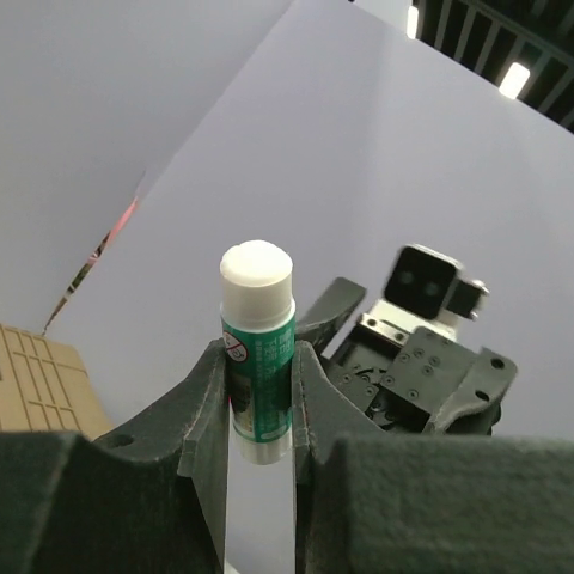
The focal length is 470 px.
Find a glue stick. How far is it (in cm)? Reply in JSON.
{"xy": [255, 269], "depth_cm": 11.6}
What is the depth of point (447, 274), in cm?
30.1
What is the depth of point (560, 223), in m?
0.758
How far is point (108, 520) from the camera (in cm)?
3.6
